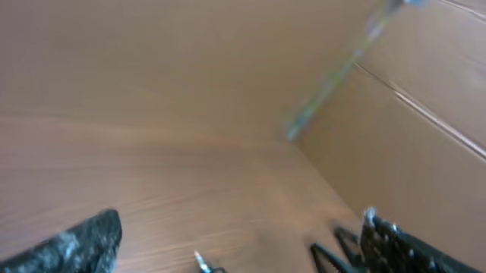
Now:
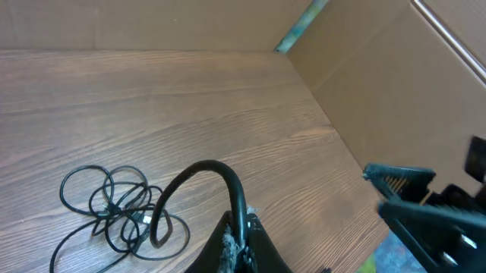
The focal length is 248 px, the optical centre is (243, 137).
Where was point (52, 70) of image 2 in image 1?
[101, 137]
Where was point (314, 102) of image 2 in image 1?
[322, 182]
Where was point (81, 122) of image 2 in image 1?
[123, 181]
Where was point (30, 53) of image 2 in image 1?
[86, 122]
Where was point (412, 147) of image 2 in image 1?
[427, 219]
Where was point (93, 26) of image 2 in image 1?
[142, 104]
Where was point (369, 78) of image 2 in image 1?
[370, 157]
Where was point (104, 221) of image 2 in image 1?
out of view
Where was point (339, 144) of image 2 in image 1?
[353, 222]
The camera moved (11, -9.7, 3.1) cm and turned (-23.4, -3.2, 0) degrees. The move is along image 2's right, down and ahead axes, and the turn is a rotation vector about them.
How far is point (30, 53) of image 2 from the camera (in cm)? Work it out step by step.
Match in image 1: (86, 122)
Lens distortion: small
Without the rotation = (86, 122) rotated by (23.4, 3.2, 0) degrees = (88, 14)
Parallax in x = 88 − 30 = 58 px
Pixels from centre = 88 − 243 = -155 px
Depth = (focal length × move right − pixels from centre × move ahead) / parallax = (248 × 11 − (-155) × 3.1) / 58 = (2728 − (-480.5)) / 58 = 3208.5 / 58 = 55.3 cm
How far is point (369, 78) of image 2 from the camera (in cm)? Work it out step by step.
Match in image 1: (370, 157)
Lens distortion: small
Without the rotation = (370, 157) rotated by (23.4, 3.2, 0) degrees = (396, 52)
Parallax in x = 396 − 369 = 27 px
Pixels from centre = 396 − 243 = 153 px
Depth = (focal length × move right − pixels from centre × move ahead) / parallax = (248 × 11 − 153 × 3.1) / 27 = (2728 − 474.3) / 27 = 2253.7 / 27 = 83.5 cm
